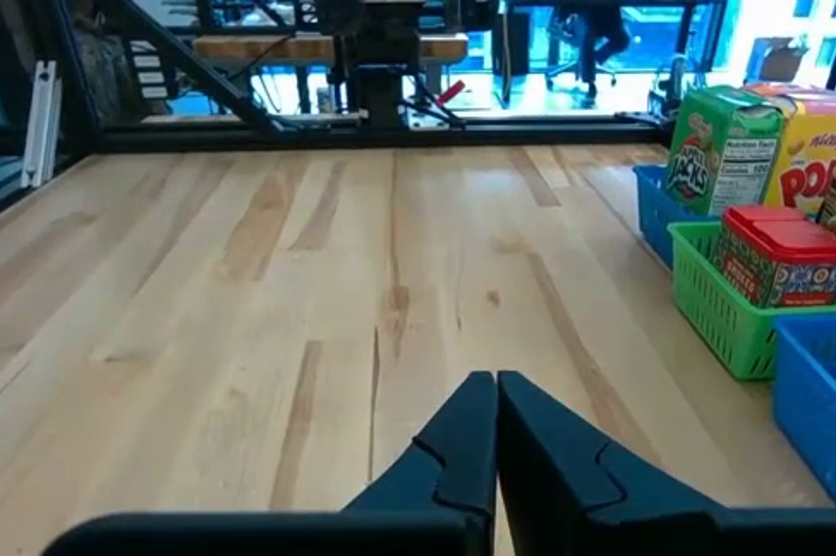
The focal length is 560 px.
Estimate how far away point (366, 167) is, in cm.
64.7
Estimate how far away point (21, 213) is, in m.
0.53
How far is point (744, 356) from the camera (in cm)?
31.3
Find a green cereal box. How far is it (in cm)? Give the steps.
Position in the image: (726, 131)
Opposite edges: (707, 213), (738, 90)
Apparent size = sqrt((738 - 707)^2 + (213 - 90)^2) = 127 px
Physical size ≈ 8.6 cm
Depth = focal length * physical size / apparent size = 560 * 8.6 / 127 = 37.9 cm
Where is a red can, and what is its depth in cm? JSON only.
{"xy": [785, 258], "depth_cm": 28.8}
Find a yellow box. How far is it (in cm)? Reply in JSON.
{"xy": [835, 122], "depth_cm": 37.1}
